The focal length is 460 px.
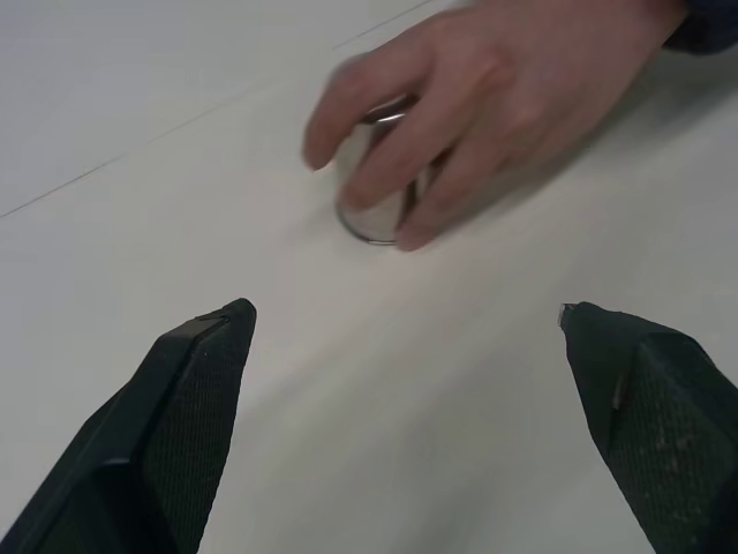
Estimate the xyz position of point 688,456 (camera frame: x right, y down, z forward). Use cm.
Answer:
(4.4, 2.5, 6.2)

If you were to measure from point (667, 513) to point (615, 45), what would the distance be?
0.186 meters

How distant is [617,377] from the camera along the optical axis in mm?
78

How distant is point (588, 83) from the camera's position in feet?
0.610

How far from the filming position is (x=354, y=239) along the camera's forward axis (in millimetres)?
250

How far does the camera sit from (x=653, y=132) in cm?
26.0

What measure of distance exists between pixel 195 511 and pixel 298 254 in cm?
18.6

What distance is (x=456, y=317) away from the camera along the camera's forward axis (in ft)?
0.729

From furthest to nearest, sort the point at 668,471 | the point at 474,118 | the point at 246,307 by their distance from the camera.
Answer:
the point at 474,118 → the point at 246,307 → the point at 668,471

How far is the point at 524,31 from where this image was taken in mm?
178

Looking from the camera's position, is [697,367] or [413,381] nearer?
[697,367]

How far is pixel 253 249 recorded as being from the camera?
25.3 centimetres

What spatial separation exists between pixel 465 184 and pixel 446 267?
0.051 meters

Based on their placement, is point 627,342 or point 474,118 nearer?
point 627,342

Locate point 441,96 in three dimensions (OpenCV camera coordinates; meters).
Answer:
(0.028, -0.072, 0.178)

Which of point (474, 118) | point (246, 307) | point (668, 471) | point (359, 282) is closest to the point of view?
point (668, 471)

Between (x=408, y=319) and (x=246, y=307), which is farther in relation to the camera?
(x=408, y=319)

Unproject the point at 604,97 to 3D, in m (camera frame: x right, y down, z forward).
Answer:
(0.101, -0.078, 0.192)

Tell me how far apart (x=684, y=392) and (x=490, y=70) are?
0.475ft

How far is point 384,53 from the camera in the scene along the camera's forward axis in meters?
0.185

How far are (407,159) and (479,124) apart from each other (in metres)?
0.032

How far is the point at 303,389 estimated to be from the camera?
21.2 cm

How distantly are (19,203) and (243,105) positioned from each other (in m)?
0.160
